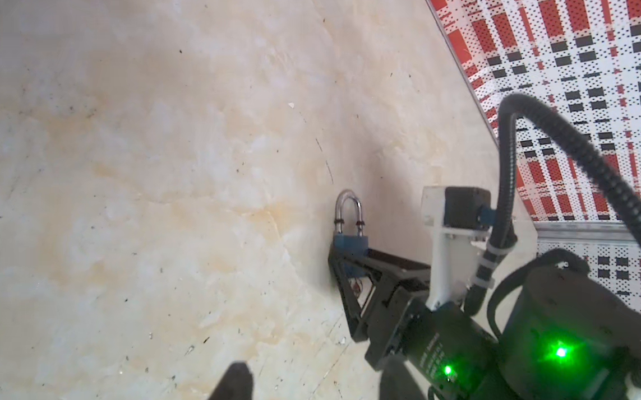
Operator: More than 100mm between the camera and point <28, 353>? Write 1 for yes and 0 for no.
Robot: 1
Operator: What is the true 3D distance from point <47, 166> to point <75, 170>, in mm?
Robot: 13mm.
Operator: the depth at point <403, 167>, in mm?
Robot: 485mm.
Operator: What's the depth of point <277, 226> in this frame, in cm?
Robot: 32.6cm.
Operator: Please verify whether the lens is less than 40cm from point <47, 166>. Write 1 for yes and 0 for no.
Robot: 1
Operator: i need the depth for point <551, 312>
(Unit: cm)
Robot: 21.6cm.
